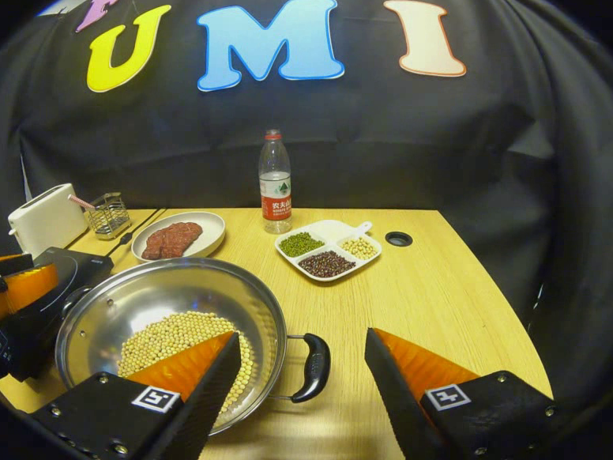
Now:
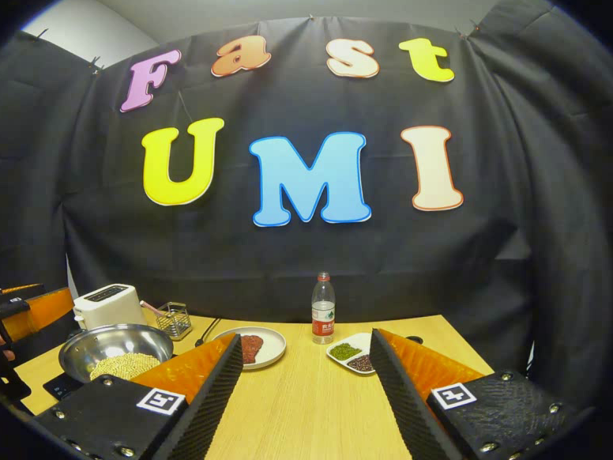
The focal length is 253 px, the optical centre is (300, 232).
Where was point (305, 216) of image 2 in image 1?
[259, 75]
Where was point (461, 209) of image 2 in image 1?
[464, 80]
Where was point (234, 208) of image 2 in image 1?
[177, 79]
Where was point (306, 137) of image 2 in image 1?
[264, 4]
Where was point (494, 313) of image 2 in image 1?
[504, 223]
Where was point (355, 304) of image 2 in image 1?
[321, 181]
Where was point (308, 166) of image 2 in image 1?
[264, 26]
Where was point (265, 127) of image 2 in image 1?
[217, 3]
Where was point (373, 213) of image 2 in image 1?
[347, 71]
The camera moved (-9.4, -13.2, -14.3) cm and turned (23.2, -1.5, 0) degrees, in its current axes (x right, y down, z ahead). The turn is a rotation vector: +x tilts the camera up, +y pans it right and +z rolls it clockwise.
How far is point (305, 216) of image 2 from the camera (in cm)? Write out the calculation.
Match in image 1: (259, 75)
Lens distortion: too large to triangulate
Depth by eye: about 72.4 cm
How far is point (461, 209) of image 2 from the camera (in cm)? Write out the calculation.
Match in image 1: (464, 80)
Lens distortion: too large to triangulate
Depth by eye: about 65.3 cm
